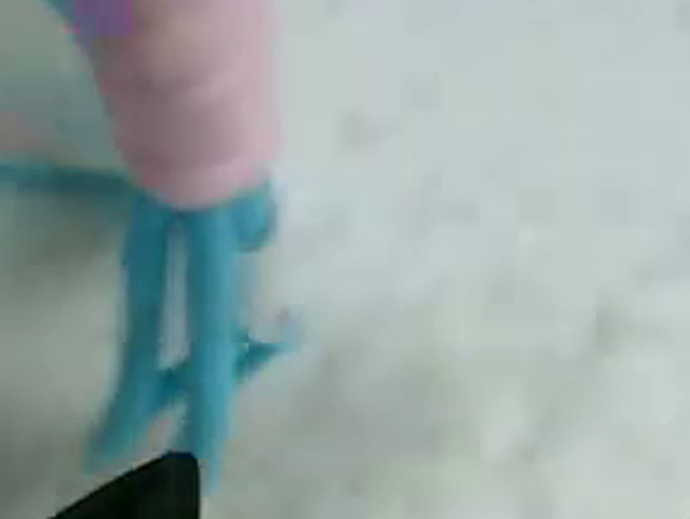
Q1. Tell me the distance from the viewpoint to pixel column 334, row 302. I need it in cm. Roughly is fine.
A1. Pixel column 334, row 302 sits about 21 centimeters away.

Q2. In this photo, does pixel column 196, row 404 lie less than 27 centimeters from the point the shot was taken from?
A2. Yes

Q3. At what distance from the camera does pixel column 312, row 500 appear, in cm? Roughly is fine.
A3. The depth is 20 centimeters.

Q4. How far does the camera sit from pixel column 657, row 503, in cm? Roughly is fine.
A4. Estimated at 20 centimeters.

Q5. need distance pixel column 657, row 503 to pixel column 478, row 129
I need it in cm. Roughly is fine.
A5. The distance is about 8 centimeters.

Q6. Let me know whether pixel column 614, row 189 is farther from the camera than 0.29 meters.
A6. No

